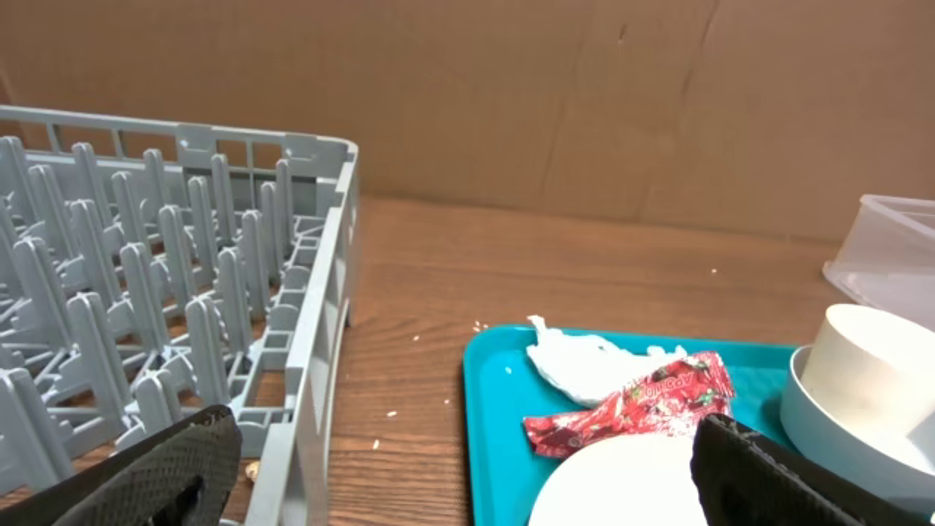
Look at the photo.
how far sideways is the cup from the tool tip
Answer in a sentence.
Laterally, the cup lies away from the gripper tips by 24.4 centimetres right.
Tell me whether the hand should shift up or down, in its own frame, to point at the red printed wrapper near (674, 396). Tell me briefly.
The gripper should go down.
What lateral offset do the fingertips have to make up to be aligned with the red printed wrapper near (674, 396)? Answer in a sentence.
Laterally, the red printed wrapper lies away from the gripper tips by 13.4 centimetres right.
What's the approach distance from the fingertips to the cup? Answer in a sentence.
The gripper's remaining advance to be level with the cup is 15.8 centimetres.
